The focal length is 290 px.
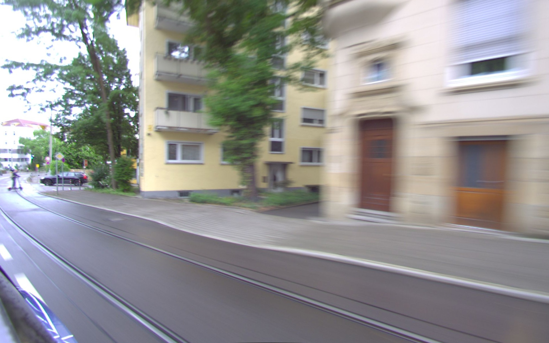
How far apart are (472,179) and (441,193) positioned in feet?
2.53

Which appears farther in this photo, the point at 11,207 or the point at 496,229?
the point at 11,207

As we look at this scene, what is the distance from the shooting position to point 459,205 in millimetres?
6821

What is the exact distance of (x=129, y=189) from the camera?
813 inches

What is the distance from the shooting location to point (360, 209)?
27.9 ft

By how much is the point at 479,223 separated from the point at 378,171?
2.61 metres

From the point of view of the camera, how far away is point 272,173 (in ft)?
67.6

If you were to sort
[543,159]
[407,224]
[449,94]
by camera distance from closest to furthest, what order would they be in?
[543,159] → [449,94] → [407,224]

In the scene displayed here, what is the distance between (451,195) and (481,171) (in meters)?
0.80

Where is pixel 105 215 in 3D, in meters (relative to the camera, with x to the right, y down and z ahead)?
(-6.74, 1.77, 11.63)

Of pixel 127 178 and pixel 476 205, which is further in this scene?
pixel 127 178

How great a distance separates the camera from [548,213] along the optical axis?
18.1 feet

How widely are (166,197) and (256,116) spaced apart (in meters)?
9.46

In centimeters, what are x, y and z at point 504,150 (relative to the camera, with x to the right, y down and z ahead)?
(512, -43, 623)

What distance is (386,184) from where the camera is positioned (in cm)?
805

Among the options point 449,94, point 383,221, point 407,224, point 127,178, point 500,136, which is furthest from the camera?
point 127,178

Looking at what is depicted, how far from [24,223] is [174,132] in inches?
321

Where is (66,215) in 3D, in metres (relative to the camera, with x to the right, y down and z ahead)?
(-8.14, 1.76, 11.39)

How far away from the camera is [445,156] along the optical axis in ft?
21.7

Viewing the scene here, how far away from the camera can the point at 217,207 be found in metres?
12.6

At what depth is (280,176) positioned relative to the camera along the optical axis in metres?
20.9

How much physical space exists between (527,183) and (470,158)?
1.20 meters

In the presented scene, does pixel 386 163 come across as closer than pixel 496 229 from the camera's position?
No
